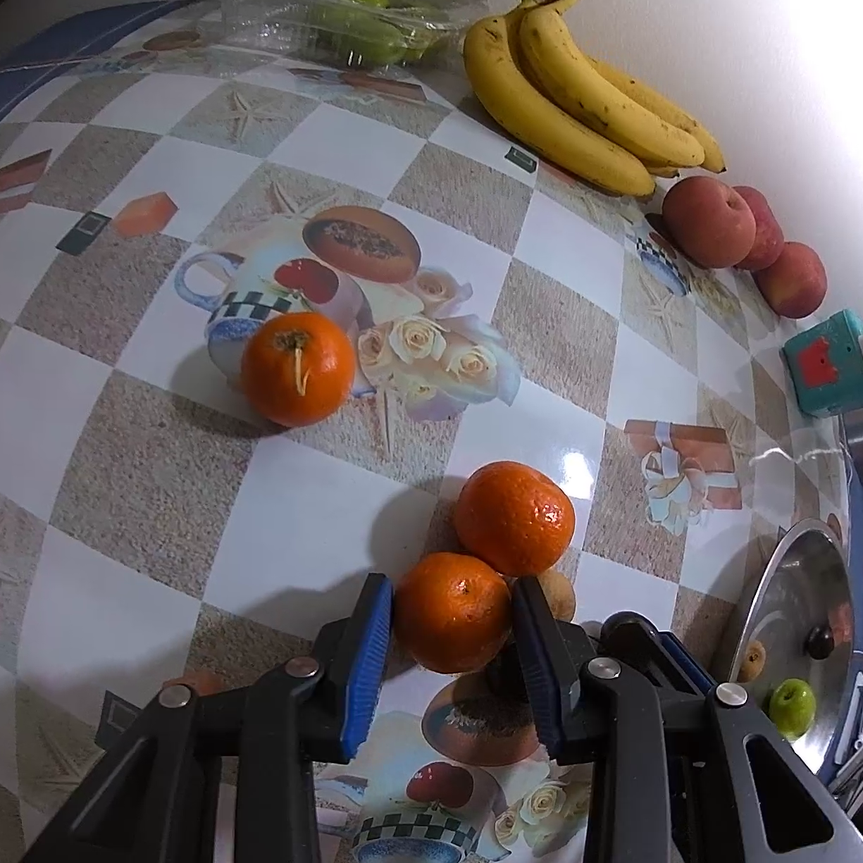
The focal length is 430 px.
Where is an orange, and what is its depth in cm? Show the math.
Location: (516, 520)
Opposite edges: (465, 484), (563, 552)
Apparent span = sqrt((563 - 465)^2 + (552 - 484)^2) = 119 px
True span ≈ 3.8 cm
Distance from the camera = focal length * true span / apparent span = 430 * 3.8 / 119 = 13.7 cm
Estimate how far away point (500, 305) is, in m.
0.183
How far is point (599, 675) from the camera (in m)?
0.073
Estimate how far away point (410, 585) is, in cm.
12.0
